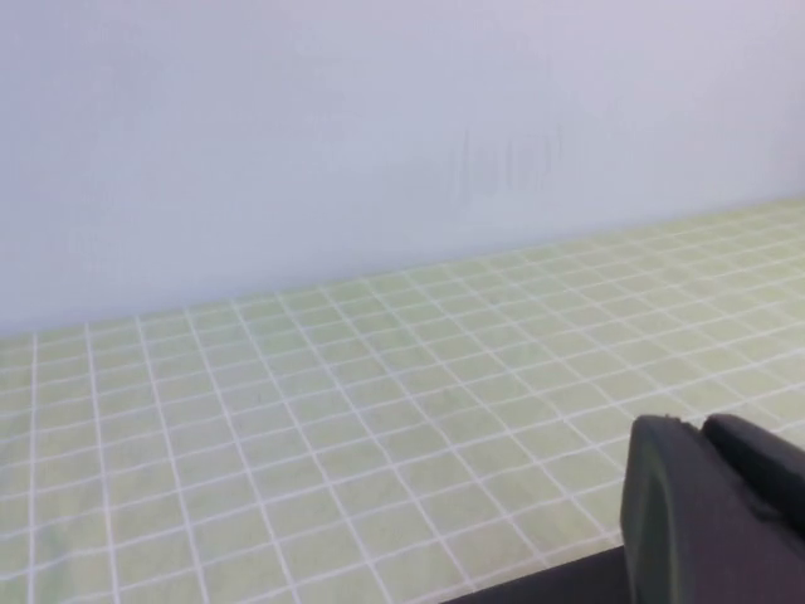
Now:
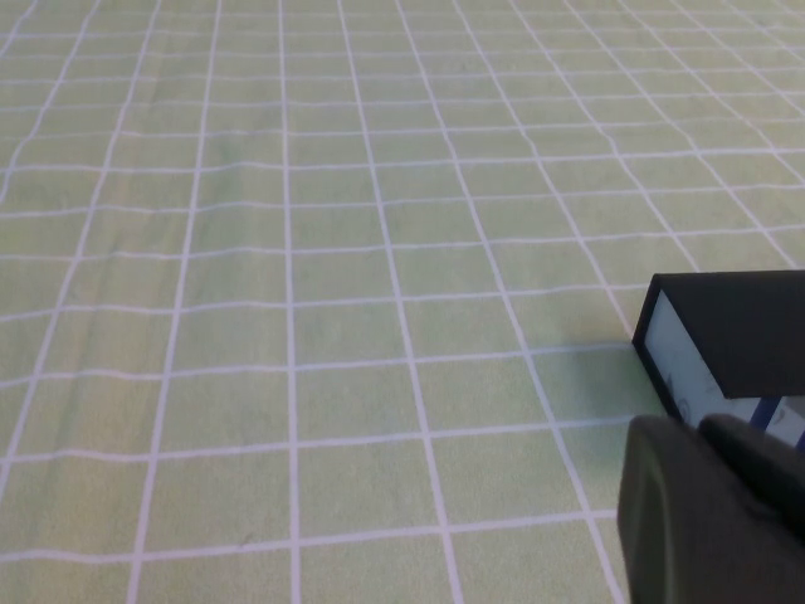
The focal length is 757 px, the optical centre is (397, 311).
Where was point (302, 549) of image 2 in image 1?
out of view
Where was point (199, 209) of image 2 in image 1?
out of view
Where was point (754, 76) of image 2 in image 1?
[489, 357]
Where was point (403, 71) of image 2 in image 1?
[207, 414]
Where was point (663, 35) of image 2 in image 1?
[417, 330]
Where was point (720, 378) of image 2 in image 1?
out of view
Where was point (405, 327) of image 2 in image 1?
out of view
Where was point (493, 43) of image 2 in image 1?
[282, 366]
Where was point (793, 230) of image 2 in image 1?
[528, 511]
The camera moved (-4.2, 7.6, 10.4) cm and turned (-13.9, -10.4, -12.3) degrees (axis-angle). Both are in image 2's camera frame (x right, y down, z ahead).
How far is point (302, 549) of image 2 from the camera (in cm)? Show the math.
Match in image 1: out of view, so can't triangulate
Depth by eye ≈ 24.0 cm
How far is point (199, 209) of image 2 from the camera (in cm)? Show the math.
Match in image 1: out of view, so can't triangulate
Depth by eye ≈ 38.7 cm
